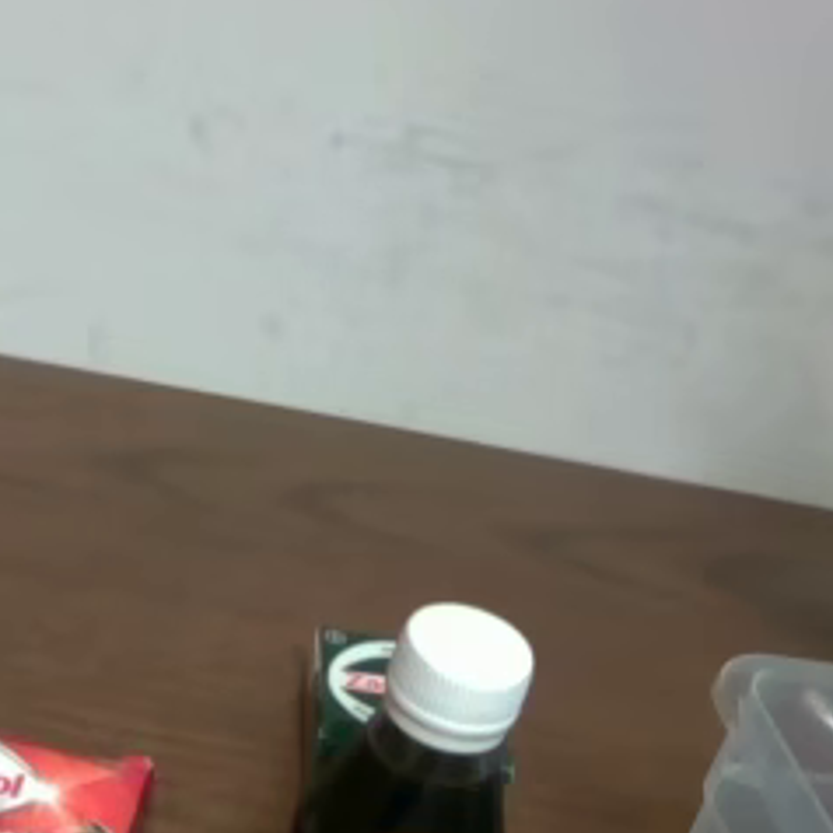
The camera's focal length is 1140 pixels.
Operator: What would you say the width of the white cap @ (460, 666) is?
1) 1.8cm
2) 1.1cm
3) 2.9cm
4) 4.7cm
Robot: 3
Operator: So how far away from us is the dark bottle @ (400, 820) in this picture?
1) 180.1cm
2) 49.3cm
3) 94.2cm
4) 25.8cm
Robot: 4
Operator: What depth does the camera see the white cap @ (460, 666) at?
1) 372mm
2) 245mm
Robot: 2
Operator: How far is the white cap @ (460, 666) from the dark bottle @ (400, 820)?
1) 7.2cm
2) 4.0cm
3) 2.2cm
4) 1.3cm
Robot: 2
